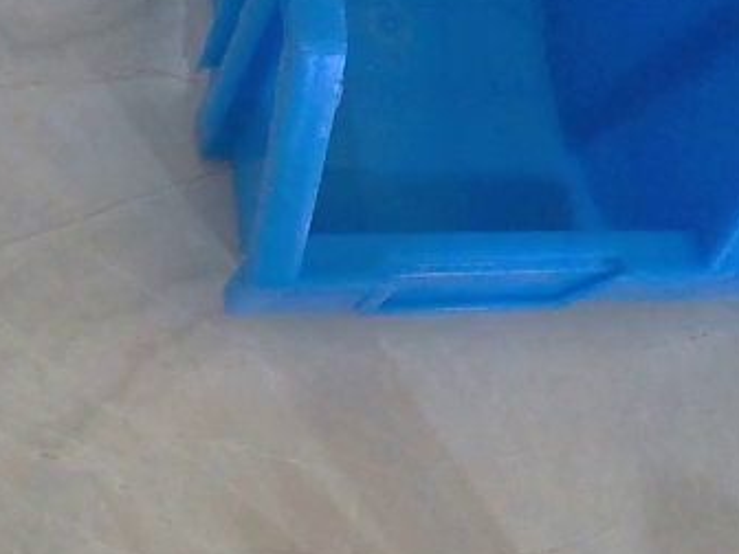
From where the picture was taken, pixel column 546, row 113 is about 338 mm away.
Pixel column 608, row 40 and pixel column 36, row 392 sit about 226 mm from each other.
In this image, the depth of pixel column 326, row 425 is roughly 275 mm.
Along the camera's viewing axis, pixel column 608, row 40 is 318 mm out.
